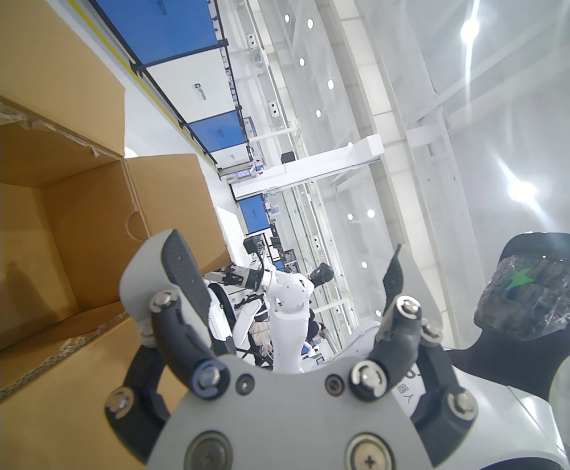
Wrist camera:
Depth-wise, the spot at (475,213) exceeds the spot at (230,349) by 237 cm.
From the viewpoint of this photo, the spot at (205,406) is 6 cm away.
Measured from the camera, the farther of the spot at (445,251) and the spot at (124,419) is the spot at (445,251).
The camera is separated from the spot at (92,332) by 20 cm.
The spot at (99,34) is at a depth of 171 cm.
